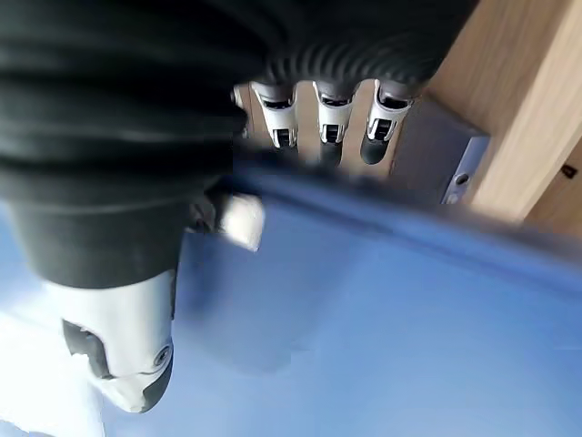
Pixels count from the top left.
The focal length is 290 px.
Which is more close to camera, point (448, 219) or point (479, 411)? point (448, 219)
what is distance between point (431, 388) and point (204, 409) 11.4 cm
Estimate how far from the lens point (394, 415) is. 13.7 cm
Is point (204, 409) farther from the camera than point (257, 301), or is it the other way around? point (204, 409)
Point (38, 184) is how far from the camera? 4.7 cm
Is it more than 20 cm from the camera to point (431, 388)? no
